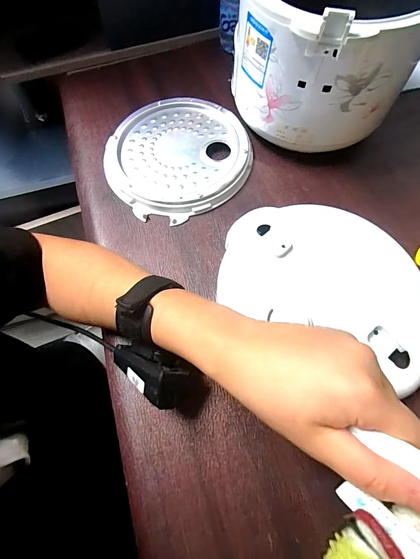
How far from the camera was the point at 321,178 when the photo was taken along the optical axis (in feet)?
1.351

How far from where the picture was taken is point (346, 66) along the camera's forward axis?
27.9 cm

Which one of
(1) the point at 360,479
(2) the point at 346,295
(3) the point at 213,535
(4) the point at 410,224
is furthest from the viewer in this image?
(4) the point at 410,224

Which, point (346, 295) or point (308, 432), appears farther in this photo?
point (346, 295)

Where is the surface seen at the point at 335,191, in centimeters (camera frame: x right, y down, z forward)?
(16.0, -11.9, 40.7)

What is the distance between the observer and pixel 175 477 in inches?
12.00

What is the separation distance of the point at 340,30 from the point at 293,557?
421 mm

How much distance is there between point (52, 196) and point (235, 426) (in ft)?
1.582

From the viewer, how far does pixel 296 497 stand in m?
0.303

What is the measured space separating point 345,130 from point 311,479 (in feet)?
1.151

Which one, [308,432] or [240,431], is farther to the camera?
[240,431]

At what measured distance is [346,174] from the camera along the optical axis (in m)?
0.412

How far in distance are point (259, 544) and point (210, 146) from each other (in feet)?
1.316

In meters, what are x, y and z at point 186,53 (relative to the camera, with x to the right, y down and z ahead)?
(-0.044, -0.423, 0.519)

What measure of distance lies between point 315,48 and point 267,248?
19.7cm

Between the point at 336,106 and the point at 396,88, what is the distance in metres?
0.067

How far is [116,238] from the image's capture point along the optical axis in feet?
1.238

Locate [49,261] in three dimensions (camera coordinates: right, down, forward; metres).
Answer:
(-0.155, -0.022, 0.300)

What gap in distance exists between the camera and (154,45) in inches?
19.63

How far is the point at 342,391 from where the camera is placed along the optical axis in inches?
7.43

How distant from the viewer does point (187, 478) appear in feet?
1.002

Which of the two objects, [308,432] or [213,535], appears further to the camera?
[213,535]

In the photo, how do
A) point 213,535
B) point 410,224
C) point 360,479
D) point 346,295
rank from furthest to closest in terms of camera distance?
point 410,224, point 346,295, point 213,535, point 360,479
